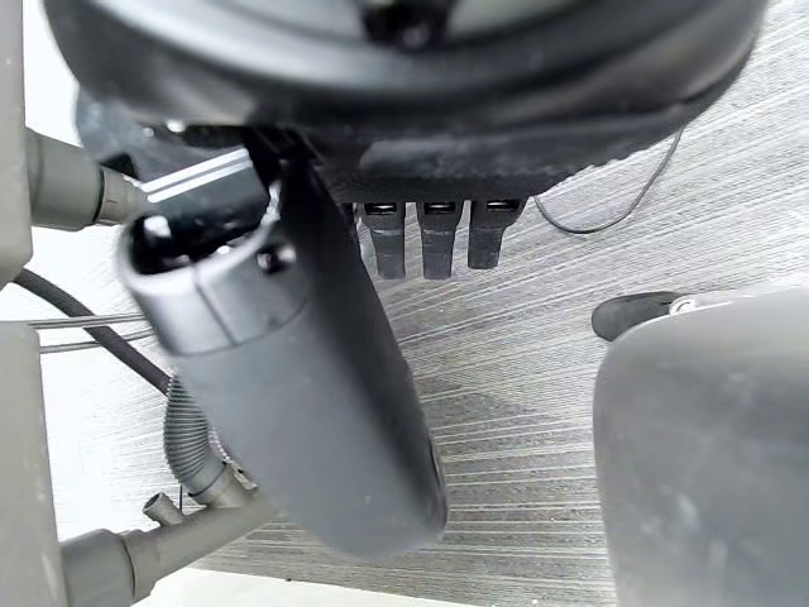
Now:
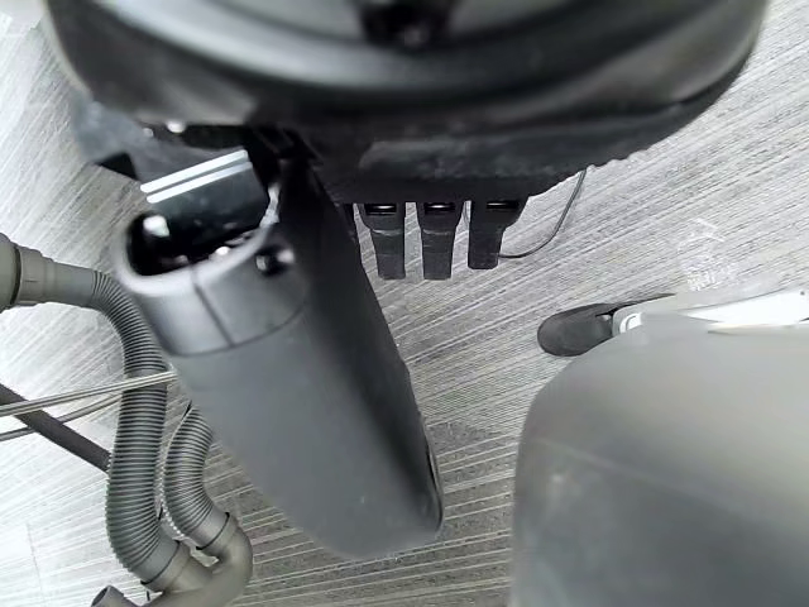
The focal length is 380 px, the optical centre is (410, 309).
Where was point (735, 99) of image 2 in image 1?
out of view
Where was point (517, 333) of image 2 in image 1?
[570, 313]
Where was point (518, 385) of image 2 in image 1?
[562, 365]
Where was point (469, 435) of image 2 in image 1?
[502, 408]
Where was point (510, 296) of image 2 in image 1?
[568, 274]
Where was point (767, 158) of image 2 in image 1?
out of view
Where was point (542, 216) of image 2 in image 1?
[619, 191]
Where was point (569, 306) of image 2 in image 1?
[632, 291]
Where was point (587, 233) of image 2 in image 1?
[665, 214]
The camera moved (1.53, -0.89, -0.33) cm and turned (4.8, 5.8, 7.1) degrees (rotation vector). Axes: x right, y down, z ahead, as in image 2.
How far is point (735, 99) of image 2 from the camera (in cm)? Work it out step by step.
Same point in image 1: out of view, so can't triangulate
Estimated depth ≈ 48.3 cm
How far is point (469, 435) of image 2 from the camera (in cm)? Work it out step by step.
Same point in image 1: (502, 408)
Lens distortion: small
With the camera's turn undone = (502, 408) rotated by (-4.8, -5.8, -7.1) degrees = (477, 430)
Shift in x = 477 - 469 = 8 px, too small to triangulate
Estimated depth ≈ 63.0 cm
